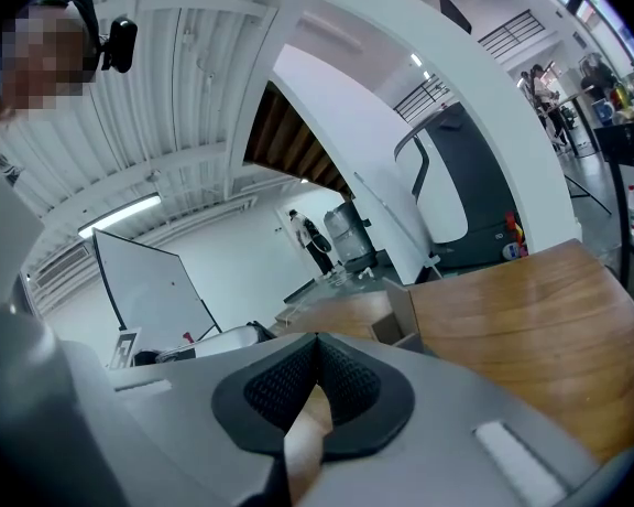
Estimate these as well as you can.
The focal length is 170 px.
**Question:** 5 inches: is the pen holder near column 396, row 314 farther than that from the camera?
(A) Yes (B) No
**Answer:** (A)

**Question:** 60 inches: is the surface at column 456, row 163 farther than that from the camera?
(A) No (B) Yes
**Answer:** (A)

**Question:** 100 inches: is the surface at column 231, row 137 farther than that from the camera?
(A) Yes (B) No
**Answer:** (B)

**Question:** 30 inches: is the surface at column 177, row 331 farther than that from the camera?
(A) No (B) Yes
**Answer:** (B)

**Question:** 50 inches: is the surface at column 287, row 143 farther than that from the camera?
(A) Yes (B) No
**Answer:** (A)

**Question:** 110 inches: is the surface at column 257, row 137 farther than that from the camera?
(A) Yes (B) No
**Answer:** (B)

